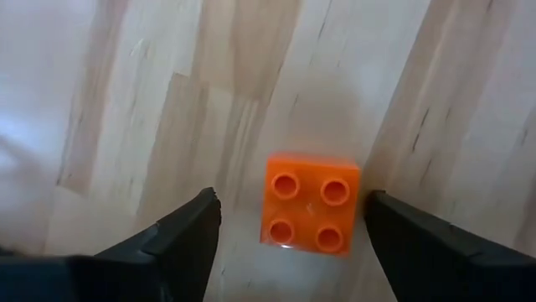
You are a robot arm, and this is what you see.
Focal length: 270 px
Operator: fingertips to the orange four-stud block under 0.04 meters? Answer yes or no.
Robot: yes
